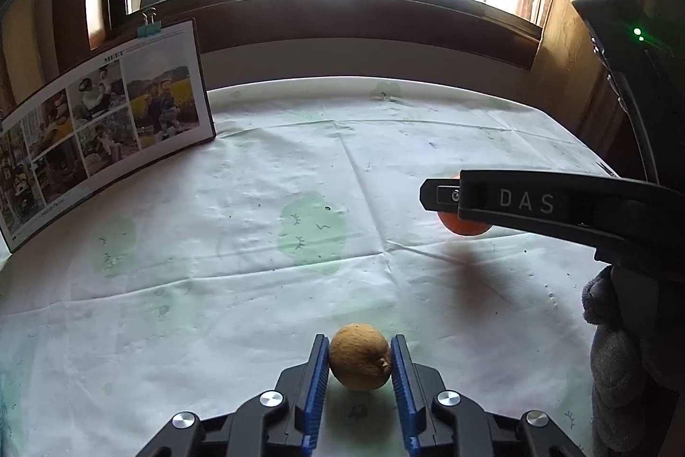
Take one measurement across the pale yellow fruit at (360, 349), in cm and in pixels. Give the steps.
Physical size: about 2.7 cm
Edge pixels: (360, 323), (360, 391)
Size in pixels = 391 - 323 = 68 px
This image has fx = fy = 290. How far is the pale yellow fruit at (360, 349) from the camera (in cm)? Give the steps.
Depth = focal length * physical size / size in pixels = 290 * 2.7 / 68 = 11.5 cm
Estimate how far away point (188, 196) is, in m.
0.196
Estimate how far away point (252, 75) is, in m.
0.498
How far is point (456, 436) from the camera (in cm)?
5.9
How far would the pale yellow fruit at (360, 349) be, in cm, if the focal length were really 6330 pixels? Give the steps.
Depth = focal length * physical size / size in pixels = 6330 * 2.7 / 68 = 251.3 cm
